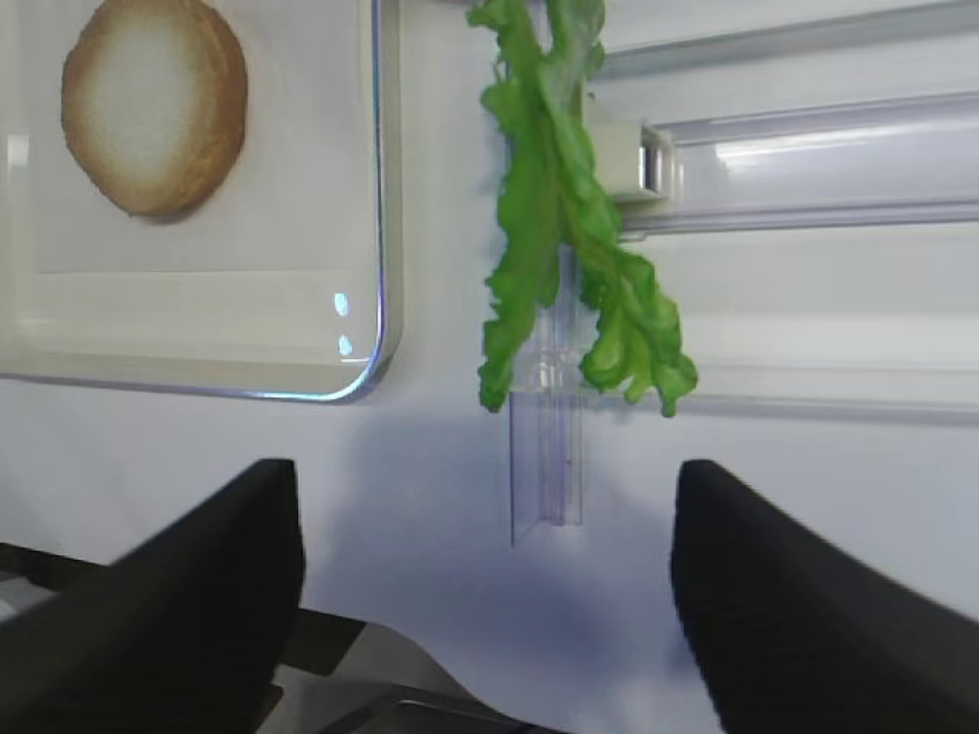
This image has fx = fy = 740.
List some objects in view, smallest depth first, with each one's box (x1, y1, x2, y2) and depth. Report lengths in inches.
- green lettuce leaf: [468, 0, 698, 416], 6.2 in
- clear plastic holder: [509, 0, 979, 540], 8.6 in
- round bread bun: [61, 0, 248, 217], 12.2 in
- white tray: [0, 0, 401, 401], 12.2 in

